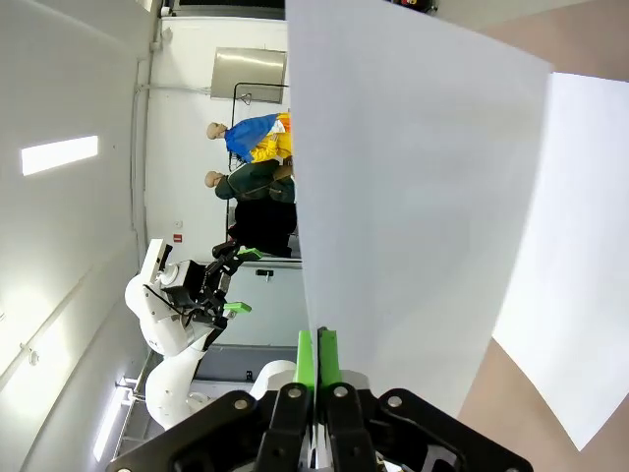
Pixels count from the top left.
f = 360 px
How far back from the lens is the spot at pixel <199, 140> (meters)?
3.84 m.
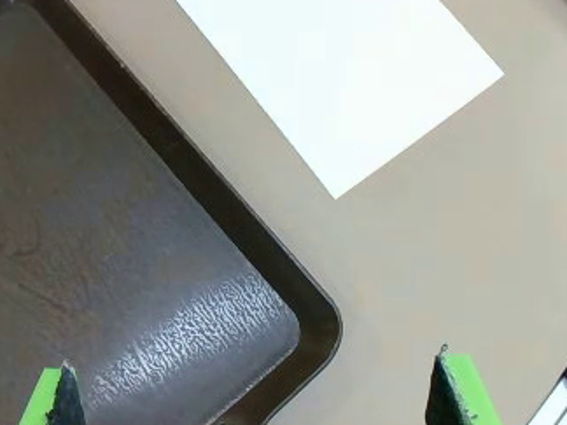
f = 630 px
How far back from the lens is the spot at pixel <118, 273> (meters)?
0.42 m.
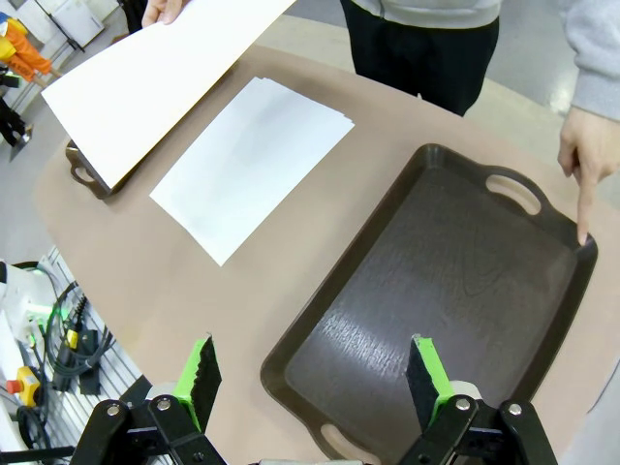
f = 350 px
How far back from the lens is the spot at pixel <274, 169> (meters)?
0.53 m.
